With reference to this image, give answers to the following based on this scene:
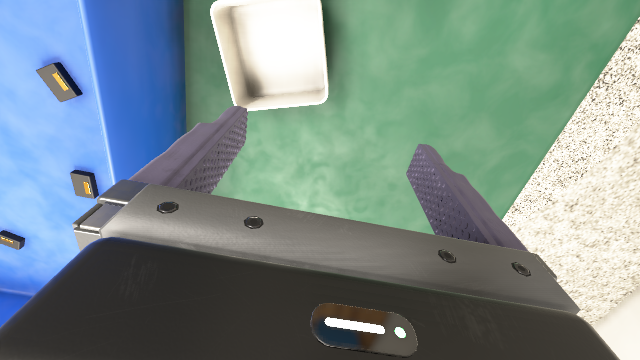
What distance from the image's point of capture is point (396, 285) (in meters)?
0.061

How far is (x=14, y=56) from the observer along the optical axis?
0.291m

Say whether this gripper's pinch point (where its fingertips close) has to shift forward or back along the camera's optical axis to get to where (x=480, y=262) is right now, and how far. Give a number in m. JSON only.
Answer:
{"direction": "back", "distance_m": 0.111}

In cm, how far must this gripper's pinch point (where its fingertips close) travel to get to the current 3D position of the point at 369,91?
14.6

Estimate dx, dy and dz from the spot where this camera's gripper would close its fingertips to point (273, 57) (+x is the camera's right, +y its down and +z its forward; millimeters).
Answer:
(-55, -101, 102)

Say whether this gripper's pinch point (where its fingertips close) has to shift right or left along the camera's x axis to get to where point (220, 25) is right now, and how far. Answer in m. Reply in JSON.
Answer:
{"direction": "left", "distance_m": 0.093}

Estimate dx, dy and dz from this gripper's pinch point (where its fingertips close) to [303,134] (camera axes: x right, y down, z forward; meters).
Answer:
(-0.027, -0.029, 0.146)

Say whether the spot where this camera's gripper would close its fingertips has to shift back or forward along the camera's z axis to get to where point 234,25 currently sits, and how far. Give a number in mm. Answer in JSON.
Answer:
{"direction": "forward", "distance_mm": 87}

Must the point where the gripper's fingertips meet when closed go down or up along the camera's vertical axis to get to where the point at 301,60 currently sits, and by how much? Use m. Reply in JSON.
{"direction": "up", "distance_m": 0.098}

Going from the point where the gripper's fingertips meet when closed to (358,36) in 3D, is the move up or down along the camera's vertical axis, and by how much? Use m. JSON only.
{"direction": "up", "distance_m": 0.117}

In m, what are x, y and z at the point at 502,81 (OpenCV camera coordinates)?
(0.192, -0.103, 0.294)

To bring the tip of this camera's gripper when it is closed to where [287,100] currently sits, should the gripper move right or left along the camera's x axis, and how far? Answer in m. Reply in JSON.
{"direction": "left", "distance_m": 0.039}

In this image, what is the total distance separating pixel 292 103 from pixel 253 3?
9.8cm

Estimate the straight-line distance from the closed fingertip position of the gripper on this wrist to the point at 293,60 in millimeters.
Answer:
146

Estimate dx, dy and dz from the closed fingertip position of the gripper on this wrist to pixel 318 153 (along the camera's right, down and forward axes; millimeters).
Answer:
(-9, -8, 158)

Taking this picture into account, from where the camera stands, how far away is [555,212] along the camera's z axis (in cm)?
124.2

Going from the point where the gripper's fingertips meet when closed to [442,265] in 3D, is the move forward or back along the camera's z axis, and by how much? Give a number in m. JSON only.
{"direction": "back", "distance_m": 0.115}

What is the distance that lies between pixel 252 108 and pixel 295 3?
0.346ft

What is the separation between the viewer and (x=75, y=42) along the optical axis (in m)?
0.282

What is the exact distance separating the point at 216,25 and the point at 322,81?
0.366ft
